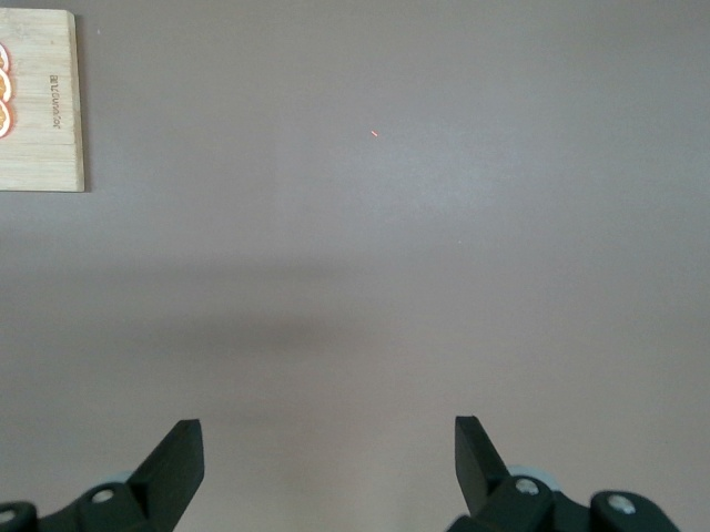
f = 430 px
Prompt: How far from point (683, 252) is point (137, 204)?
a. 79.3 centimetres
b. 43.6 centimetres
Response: a. 79.3 centimetres

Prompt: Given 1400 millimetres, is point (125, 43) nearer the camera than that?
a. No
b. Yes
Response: b. Yes

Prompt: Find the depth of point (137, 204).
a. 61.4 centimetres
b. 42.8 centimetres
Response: a. 61.4 centimetres

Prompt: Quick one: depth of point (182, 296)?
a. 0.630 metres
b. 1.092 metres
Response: a. 0.630 metres

